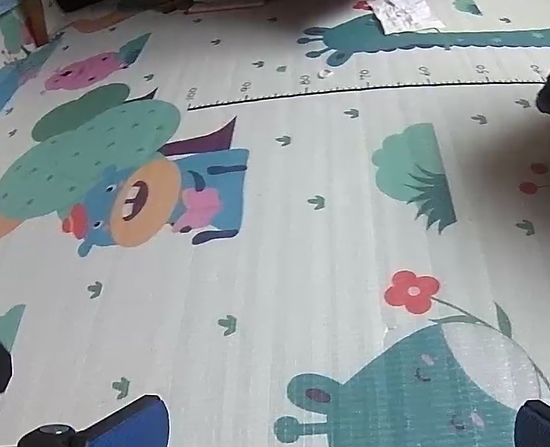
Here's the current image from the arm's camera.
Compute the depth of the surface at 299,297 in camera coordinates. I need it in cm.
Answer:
Estimated at 56.5 cm.
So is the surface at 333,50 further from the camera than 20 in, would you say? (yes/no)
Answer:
Yes.
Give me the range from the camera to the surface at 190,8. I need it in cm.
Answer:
Around 118.4 cm.
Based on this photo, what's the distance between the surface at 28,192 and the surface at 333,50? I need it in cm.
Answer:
That's roughly 57.3 cm.
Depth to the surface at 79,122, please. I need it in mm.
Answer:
That's 918 mm.
